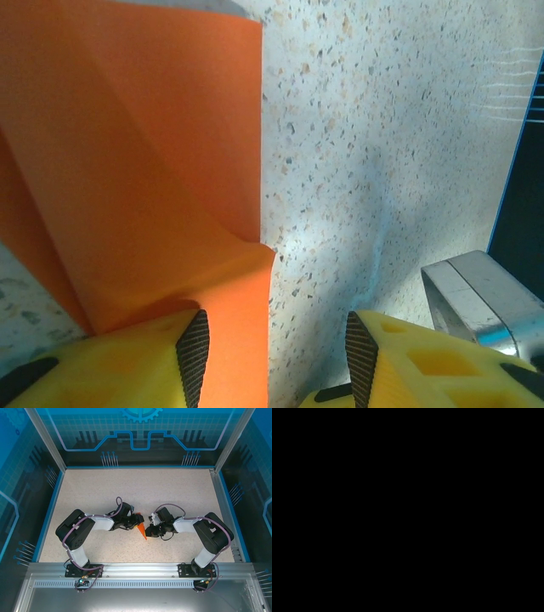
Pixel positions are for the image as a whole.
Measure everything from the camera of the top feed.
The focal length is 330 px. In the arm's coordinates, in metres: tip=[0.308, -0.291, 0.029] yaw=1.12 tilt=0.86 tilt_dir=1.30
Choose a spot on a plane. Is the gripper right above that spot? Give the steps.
Plane: pixel (145, 170)
Going straight down, the gripper lands at: (235, 300)
Error right in the image ≈ -0.023 m
Error up in the image ≈ 0.045 m
Image right, in the arm's axes = (cos(yaw), sin(yaw)) = (cos(1.12), sin(1.12)) = (0.436, 0.900)
Image up, in the arm's axes = (-sin(yaw), cos(yaw)) = (-0.900, 0.436)
Move = error right × image right + error up × image up = -0.023 × (0.436, 0.900) + 0.045 × (-0.900, 0.436) = (-0.051, -0.001) m
New position = tip + move = (0.308, -0.291) + (-0.051, -0.001) = (0.257, -0.292) m
Length of the move = √((-0.051)² + (-0.001)²) = 0.051 m
Lined up (within 0.02 m)? 0.051 ≥ 0.02, so no
